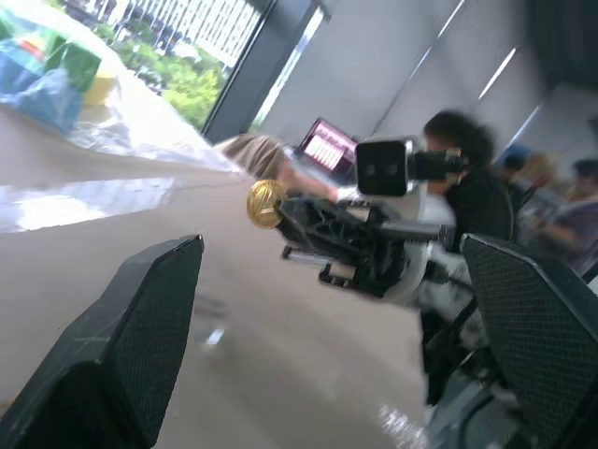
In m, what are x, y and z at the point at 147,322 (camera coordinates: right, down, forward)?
(-0.028, 0.018, 0.067)

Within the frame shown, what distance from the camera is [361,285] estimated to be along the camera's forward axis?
23.4 centimetres

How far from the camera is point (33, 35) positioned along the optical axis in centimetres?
42.7

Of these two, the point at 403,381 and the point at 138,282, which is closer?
the point at 138,282

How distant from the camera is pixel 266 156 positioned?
1.030 meters

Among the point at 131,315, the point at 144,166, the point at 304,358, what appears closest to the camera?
the point at 131,315

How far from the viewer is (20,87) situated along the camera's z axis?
0.408 meters

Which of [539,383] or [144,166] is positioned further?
[144,166]

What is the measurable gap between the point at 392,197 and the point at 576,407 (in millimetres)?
195

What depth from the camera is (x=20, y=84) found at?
40.8 cm

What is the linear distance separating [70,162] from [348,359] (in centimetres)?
32.9

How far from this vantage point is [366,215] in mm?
239

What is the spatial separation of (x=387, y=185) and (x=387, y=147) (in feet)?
0.083

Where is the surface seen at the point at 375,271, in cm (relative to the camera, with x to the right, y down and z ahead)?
(4.8, 2.9, 23.3)

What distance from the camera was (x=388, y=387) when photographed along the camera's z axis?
0.332 m

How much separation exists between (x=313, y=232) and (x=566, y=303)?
0.479ft

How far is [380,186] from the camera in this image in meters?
0.250

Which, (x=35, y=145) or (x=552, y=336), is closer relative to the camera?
(x=552, y=336)

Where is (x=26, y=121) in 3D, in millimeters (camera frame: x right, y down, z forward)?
(-283, -109, 376)

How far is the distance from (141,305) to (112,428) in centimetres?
2.0

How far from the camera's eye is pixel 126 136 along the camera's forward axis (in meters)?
0.481

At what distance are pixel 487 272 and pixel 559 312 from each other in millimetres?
26

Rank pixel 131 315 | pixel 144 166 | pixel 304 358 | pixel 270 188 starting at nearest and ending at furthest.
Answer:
pixel 131 315 → pixel 270 188 → pixel 304 358 → pixel 144 166
